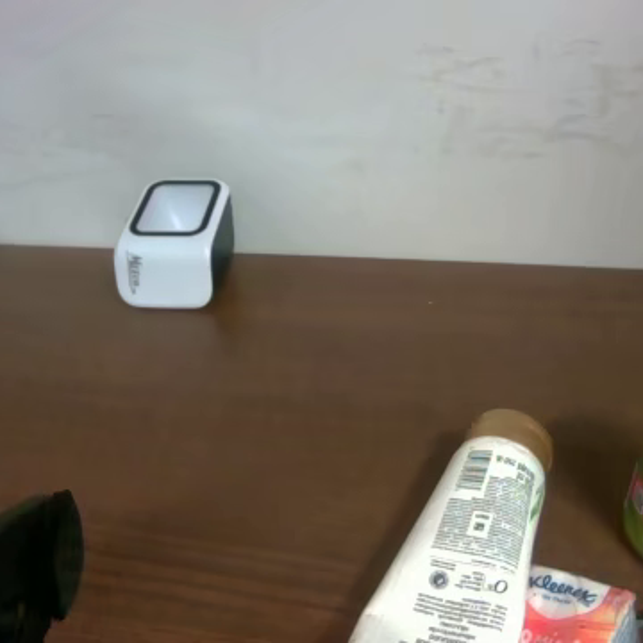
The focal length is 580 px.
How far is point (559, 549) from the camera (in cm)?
29.8
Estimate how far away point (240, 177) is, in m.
0.611
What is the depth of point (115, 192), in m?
0.638
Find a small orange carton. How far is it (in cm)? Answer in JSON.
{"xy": [577, 609], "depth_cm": 23.6}
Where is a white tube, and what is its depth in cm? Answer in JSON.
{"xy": [447, 599], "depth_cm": 23.2}
